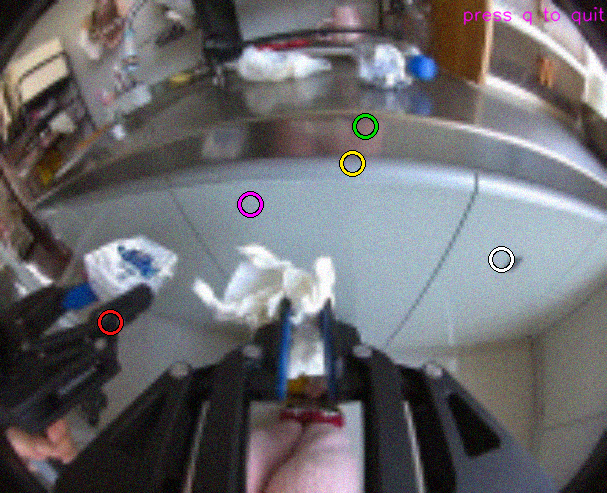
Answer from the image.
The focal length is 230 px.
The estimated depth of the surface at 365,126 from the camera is 15 centimetres.
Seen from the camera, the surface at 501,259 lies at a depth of 27 centimetres.
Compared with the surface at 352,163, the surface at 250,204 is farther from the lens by 7 centimetres.
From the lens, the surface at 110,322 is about 10 centimetres away.
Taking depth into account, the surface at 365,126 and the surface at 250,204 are 16 centimetres apart.
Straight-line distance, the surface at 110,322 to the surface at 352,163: 22 centimetres.
